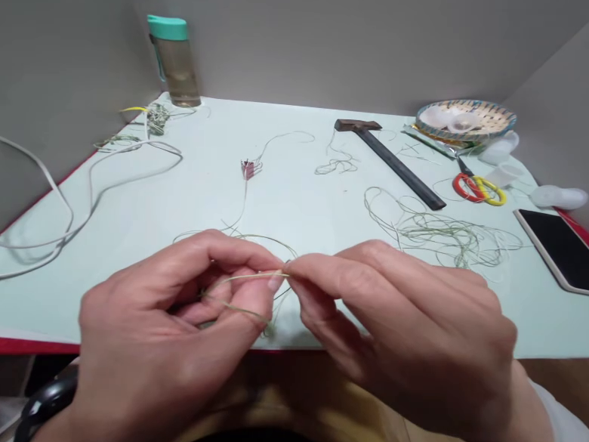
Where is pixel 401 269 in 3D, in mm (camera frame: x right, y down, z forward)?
(39, 23, 91)

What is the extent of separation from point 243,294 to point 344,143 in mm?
450

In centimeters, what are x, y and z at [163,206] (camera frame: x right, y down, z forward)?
(-17.3, -2.5, 30.8)

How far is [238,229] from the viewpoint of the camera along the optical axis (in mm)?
303

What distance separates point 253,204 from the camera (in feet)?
1.077

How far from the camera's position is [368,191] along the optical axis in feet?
1.252

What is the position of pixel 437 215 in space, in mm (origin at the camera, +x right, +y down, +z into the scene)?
(219, -13, 371)

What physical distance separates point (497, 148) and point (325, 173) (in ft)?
1.268

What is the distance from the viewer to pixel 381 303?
0.081 meters

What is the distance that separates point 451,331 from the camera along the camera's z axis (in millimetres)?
84

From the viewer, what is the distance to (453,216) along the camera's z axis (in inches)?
14.78

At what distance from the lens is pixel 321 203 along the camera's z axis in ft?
1.138

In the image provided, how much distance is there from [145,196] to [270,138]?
0.262 meters

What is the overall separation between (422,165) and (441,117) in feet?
0.529

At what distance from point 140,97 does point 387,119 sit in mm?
554

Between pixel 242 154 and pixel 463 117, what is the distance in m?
0.518

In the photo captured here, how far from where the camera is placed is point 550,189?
0.411m

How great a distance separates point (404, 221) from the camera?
1.143 ft
